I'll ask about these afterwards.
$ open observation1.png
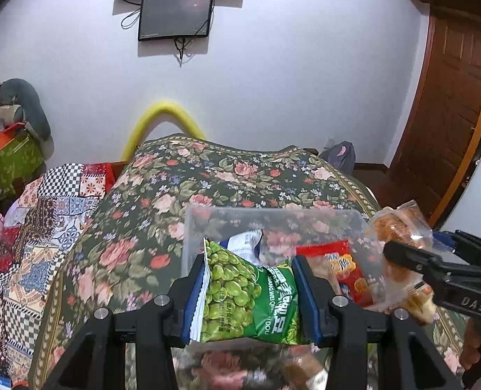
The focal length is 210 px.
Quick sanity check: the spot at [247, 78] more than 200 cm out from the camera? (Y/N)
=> N
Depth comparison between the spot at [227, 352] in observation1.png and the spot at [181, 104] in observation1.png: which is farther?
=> spot at [181, 104] in observation1.png
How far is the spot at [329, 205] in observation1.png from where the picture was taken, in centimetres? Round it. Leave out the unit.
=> 45
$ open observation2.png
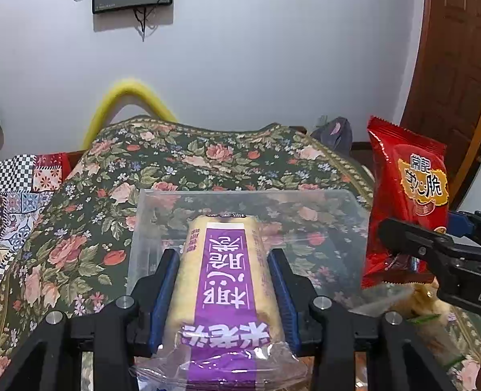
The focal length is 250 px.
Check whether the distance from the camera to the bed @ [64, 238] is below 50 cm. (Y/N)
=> Y
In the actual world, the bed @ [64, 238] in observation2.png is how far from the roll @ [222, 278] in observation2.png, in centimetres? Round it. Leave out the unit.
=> 30
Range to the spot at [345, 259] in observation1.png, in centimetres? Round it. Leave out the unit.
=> 27
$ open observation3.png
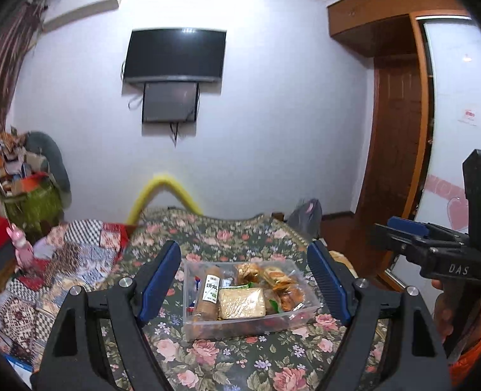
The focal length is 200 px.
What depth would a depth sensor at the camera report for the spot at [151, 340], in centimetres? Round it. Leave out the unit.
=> 25
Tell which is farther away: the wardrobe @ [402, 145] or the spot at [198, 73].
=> wardrobe @ [402, 145]
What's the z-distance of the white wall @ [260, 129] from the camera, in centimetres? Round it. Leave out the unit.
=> 149
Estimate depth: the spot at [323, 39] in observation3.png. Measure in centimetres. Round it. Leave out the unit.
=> 132
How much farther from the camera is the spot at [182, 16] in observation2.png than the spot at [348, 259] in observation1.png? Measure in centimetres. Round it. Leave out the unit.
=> 70
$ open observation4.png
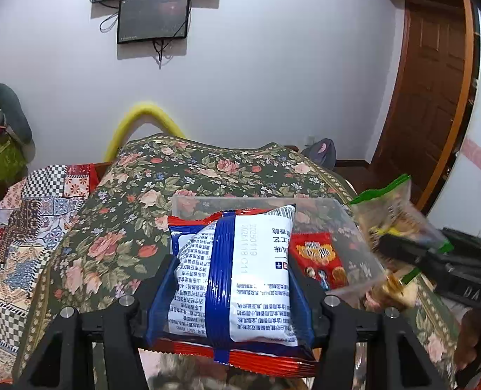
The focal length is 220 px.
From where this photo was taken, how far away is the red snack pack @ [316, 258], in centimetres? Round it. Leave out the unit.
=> 28
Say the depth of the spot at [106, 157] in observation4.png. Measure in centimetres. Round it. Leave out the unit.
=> 123
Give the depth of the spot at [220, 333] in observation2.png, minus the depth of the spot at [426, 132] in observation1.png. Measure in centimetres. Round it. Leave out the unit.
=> -122
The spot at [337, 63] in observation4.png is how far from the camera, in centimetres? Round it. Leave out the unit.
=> 132
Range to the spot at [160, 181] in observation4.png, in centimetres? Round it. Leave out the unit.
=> 42
